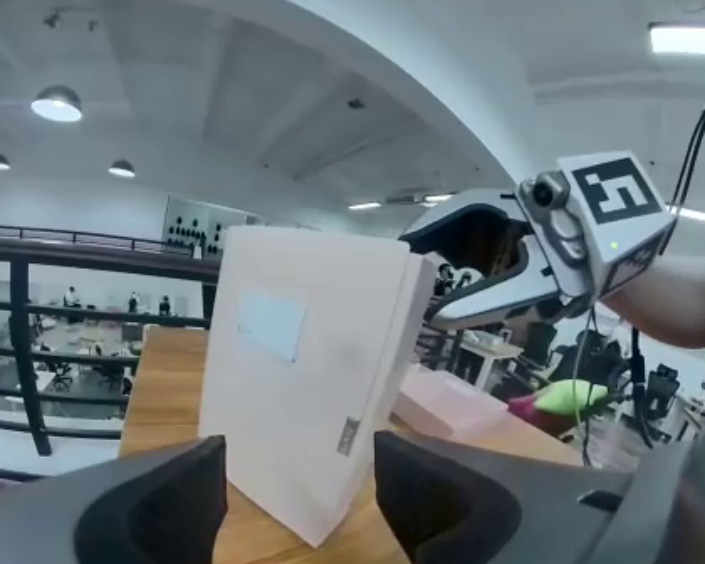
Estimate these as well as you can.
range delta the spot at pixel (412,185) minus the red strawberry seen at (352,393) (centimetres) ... not in this picture
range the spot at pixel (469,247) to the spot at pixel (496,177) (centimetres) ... 228
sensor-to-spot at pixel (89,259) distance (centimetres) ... 55
